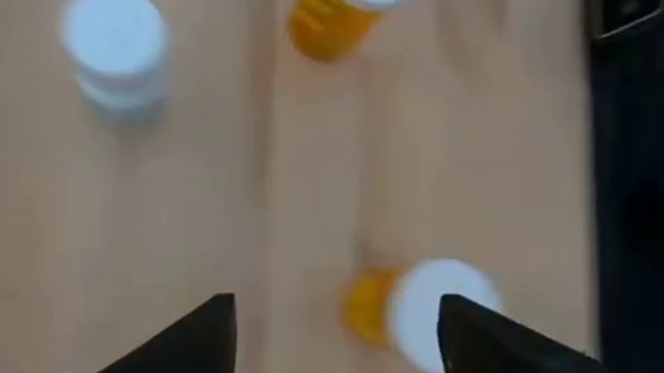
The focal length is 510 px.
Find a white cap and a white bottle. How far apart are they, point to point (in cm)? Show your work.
White cap: pixel (438, 277), depth ≈ 21.0 cm
White bottle: pixel (116, 38), depth ≈ 17.3 cm
Offset across the image ≈ 14.8 cm
Depth offset = 21.0 - 17.3 = 3.7 cm
Distance = √(offset across the image² + depth offset²) = √(14.8² + 3.7²) = 15.3 cm
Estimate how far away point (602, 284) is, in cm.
30.6
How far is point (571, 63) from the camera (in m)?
0.315
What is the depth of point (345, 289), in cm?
26.1
